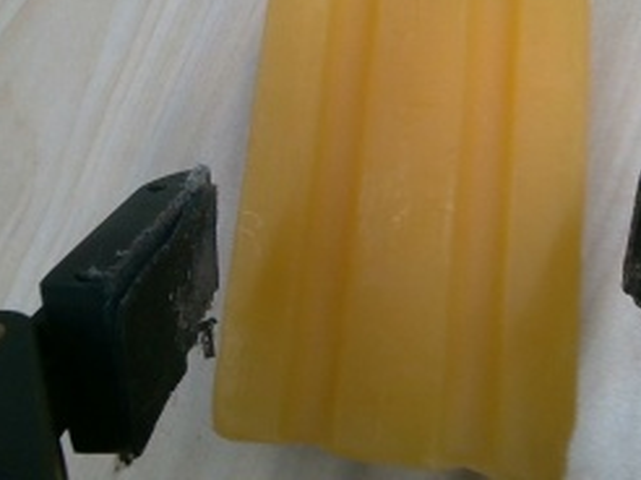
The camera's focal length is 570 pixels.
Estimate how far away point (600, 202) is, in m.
0.140
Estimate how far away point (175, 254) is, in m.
0.079
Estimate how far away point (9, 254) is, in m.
0.155
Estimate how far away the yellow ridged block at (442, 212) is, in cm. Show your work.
Physical size ~ 6.9 cm
Edges: (241, 201), (581, 221)
Size in the image = sqrt((581 - 241)**2 + (221 - 201)**2) = 341 px
Depth = focal length * physical size / size in the image = 570 * 6.9 / 341 = 11.5 cm
